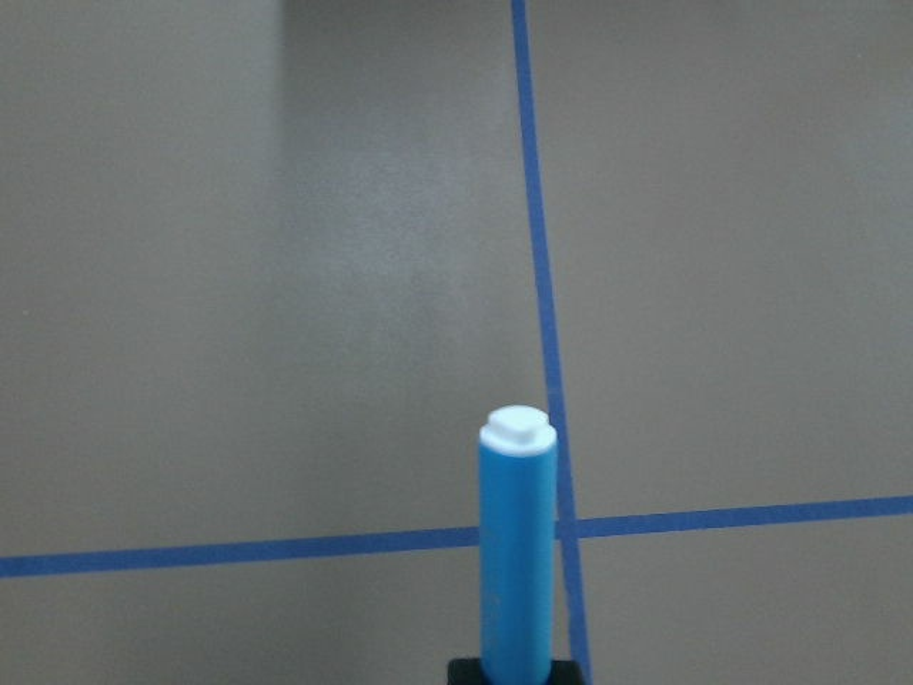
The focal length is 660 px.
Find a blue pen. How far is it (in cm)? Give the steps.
Pixel: (515, 550)
Edges: (480, 545), (552, 545)
Size in pixels = 552 - 480 = 72 px
Real size ~ 1.5 cm
Depth = focal length * real size / size in pixels = 660 * 1.5 / 72 = 13.8 cm
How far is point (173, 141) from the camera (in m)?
0.421
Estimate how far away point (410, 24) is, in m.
0.468
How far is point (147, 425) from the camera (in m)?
0.362
